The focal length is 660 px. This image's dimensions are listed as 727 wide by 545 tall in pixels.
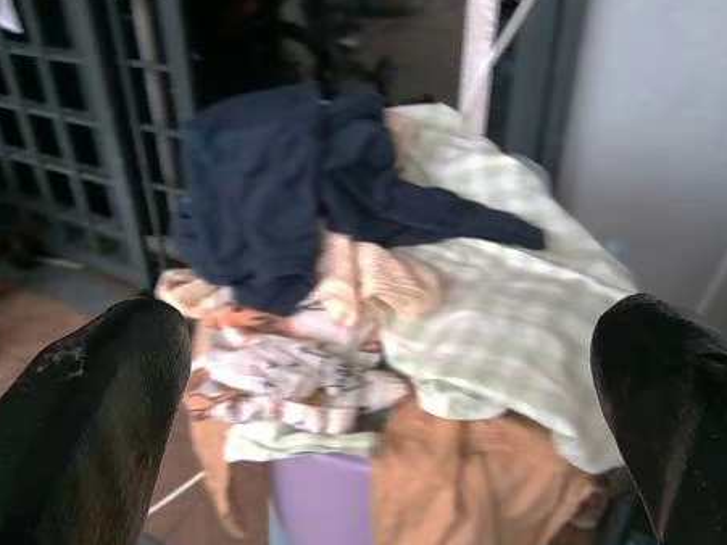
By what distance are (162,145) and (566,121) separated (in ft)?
2.426

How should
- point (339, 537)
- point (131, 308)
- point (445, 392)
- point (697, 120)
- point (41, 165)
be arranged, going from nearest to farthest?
point (131, 308)
point (445, 392)
point (339, 537)
point (697, 120)
point (41, 165)

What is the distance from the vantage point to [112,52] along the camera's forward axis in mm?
1188

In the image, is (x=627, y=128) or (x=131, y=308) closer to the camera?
(x=131, y=308)

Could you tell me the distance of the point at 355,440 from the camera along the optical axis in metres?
0.397

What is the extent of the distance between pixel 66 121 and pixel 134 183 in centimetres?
18.2

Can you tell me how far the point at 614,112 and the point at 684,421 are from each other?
3.046 feet

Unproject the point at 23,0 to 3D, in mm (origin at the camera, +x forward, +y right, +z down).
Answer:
(1201, -621, -496)

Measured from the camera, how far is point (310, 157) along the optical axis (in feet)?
1.591

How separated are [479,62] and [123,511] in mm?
1032

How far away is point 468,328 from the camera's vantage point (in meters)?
0.412

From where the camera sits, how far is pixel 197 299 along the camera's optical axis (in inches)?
19.25

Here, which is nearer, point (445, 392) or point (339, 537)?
point (445, 392)

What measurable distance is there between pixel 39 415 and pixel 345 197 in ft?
1.425

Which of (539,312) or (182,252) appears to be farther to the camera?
(182,252)

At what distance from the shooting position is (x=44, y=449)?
61 mm

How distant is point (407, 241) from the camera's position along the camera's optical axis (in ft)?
1.646

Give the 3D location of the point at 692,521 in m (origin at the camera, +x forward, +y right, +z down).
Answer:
(0.076, 0.039, 0.029)

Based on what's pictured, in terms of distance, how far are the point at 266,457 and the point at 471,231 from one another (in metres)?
0.232

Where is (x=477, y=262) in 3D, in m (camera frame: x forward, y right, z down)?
(0.480, 0.084, -0.007)

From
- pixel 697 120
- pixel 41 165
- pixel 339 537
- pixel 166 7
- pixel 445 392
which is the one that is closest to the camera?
pixel 445 392

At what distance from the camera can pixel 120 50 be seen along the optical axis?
3.897 feet

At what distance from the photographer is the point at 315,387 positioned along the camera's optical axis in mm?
403
